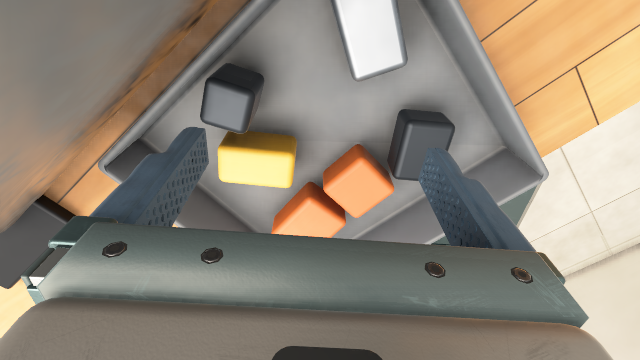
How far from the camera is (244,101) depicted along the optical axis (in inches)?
12.22

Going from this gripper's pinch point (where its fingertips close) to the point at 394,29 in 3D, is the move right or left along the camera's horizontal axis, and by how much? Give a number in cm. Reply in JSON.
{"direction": "right", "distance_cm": 7.3}

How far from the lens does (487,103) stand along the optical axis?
36.8 centimetres

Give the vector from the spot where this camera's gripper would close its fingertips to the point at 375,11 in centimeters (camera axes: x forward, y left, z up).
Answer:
(13.4, -5.4, 14.5)

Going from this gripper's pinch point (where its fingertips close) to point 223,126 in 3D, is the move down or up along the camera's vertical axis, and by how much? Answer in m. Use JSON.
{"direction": "up", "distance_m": 0.042}

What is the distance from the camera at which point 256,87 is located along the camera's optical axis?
32.7 centimetres

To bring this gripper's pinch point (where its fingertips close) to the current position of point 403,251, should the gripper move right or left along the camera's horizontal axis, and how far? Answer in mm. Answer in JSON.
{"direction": "right", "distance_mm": 22}

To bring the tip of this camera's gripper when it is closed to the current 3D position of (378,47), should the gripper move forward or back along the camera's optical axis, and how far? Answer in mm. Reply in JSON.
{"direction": "forward", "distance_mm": 151}

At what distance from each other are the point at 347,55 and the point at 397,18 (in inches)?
2.24

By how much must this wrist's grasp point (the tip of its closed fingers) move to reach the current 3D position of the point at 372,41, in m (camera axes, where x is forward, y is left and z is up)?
(0.148, -0.053, 0.123)

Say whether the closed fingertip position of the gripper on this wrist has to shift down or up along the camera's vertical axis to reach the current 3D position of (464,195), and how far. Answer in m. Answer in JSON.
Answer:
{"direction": "down", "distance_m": 0.019}

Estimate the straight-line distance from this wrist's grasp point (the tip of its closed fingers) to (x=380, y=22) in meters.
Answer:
0.20

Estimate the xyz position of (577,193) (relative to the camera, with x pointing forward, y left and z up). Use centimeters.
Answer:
(138.0, -112.0, -5.9)

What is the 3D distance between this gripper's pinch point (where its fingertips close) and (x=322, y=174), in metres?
0.28

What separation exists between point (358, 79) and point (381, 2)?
7.2 centimetres

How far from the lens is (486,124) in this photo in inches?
16.19

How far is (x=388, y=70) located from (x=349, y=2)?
75 mm

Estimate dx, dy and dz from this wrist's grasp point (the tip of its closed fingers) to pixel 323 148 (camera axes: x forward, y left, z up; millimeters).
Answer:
(263, -6, 29)

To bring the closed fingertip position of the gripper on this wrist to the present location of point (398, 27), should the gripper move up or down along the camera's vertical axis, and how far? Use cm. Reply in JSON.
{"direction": "up", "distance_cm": 13.4}

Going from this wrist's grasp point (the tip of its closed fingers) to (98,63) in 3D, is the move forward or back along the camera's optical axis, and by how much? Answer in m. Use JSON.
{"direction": "forward", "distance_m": 0.040}
